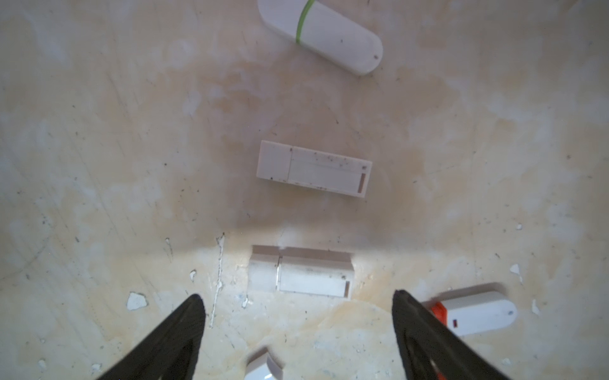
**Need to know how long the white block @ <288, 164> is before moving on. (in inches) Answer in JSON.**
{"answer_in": 2.2}

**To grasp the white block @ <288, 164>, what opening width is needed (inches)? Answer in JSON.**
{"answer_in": 0.7}

